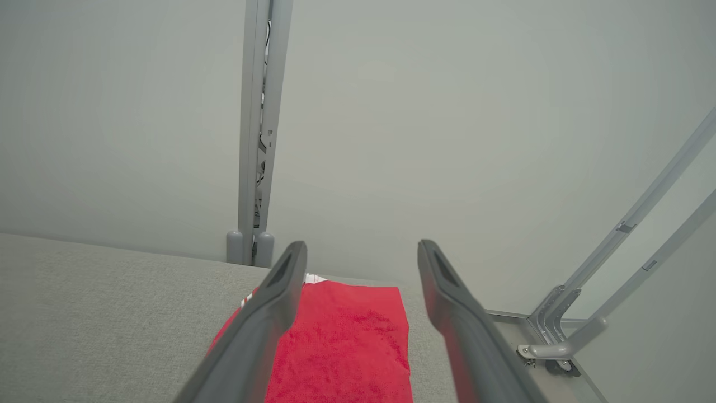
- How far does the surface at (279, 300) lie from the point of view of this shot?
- 8.2 centimeters.
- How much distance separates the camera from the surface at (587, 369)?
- 75.7 centimeters.
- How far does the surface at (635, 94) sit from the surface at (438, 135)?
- 46.6 centimeters.
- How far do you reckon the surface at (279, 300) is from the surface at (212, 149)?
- 60.2 centimeters.
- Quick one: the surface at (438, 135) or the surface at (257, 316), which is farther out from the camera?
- The surface at (438, 135).
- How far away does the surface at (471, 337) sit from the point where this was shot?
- 6.8 centimeters.
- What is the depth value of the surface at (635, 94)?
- 59.9 centimeters.
